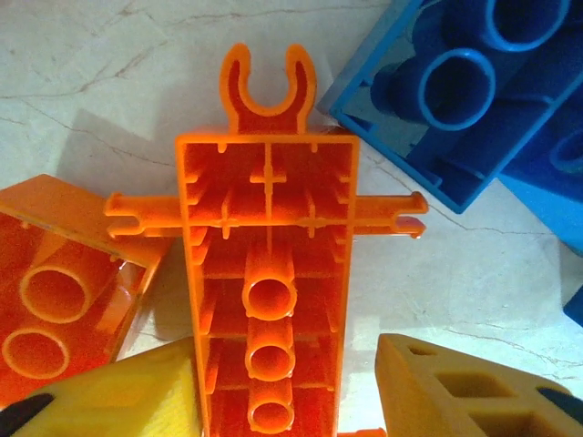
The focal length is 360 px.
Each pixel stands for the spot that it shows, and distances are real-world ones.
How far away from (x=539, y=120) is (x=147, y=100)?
7.8 cm

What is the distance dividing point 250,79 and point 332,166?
0.092 feet

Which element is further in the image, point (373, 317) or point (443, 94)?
point (373, 317)

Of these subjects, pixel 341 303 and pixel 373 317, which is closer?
pixel 341 303

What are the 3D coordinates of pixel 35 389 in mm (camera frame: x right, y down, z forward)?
(-58, 39, 81)

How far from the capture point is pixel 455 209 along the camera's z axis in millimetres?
69

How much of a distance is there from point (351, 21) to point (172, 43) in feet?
0.125

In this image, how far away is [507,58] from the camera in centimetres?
7.0

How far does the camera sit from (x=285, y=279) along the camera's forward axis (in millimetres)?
69

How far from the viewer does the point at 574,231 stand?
0.079 meters

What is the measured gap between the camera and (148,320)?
9.9 cm

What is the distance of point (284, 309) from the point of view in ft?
0.232

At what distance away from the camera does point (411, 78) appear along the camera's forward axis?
0.213 feet

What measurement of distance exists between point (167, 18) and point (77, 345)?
0.238 ft

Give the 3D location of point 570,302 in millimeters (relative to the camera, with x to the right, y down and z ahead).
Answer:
(81, 24, 102)

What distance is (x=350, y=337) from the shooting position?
4.09 inches
